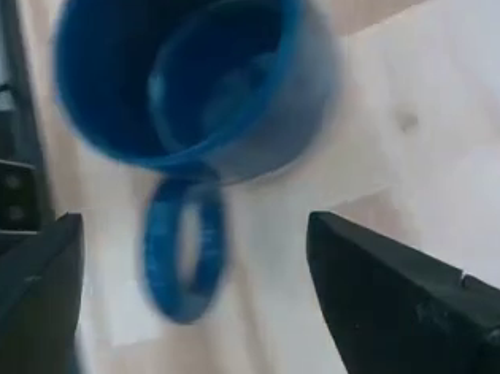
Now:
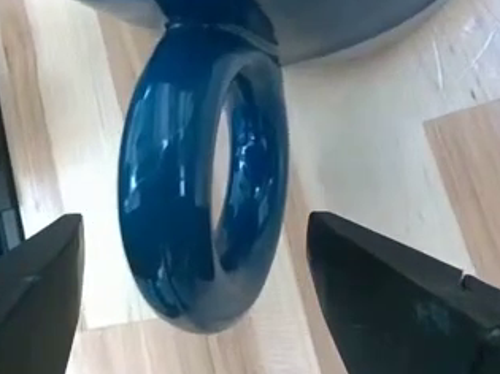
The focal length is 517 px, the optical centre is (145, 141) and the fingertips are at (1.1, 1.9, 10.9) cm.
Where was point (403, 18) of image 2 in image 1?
[288, 160]
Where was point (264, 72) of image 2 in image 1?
[209, 191]
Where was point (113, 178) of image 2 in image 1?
[132, 254]
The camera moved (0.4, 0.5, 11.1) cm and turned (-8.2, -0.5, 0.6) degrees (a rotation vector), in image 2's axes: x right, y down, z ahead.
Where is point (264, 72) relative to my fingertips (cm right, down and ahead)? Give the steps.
In image 1: (209, 191)
Lens distortion: small
With the camera's turn undone = (209, 191) rotated by (8.2, 0.5, -0.6) degrees = (213, 116)
Shift in x = 213 - 264 = -51 px
Pixels from centre = 213 - 145 = 68 px
Depth = (focal length · move right - pixels from centre · move ahead) / shift = (517 · 0.4 - 68 · 11.1) / (-51) = (206.8 - 754.8) / (-51) = -548 / (-51) = 10.7 cm
Right of the camera = (x - centre x) · depth / focal length = (264 - 145) · 10.7 / 517 = 2.5 cm
Down from the camera = (y - centre y) · depth / focal length = (72 - 141) · 10.7 / 517 = -1.4 cm
Offset = (right, down, depth) - fingertips = (2.5, -1.4, 10.7) - (1.1, 1.9, 10.9) = (1.4, -3.3, -0.2) cm
Between the fingers? no
